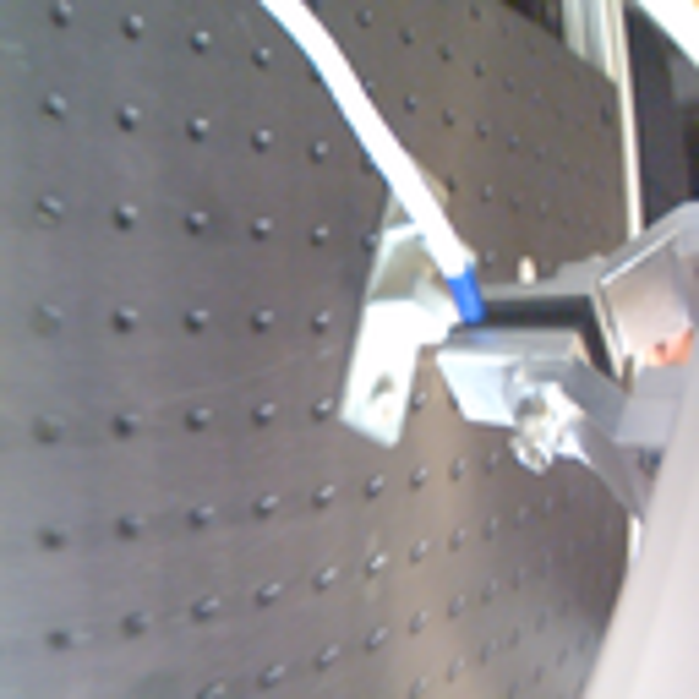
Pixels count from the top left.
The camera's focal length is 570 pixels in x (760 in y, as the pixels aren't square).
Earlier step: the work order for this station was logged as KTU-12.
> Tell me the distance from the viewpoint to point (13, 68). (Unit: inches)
5.7 inches
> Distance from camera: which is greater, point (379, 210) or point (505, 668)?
point (505, 668)
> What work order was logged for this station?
The work order was logged as KTU-12.
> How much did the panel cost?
I can't tell from the photo.
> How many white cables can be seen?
There is one white cable.
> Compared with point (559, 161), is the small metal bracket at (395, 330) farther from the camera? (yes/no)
no
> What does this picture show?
It shows a white cable with a blue end near some silver metal parts, in front of a dark metal panel covered in rows of small holes or bumps.
